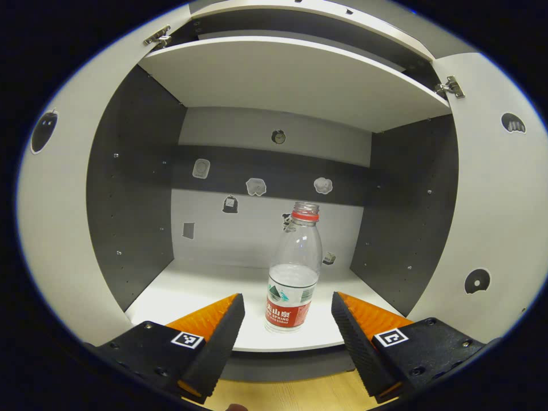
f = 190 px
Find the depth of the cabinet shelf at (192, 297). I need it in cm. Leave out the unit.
28.2
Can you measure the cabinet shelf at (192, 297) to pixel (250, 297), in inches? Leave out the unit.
4.5
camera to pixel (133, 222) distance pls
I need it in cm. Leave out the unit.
24.0
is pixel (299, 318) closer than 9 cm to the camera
No
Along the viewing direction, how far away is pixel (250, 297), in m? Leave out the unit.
0.314
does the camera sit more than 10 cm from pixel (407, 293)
Yes
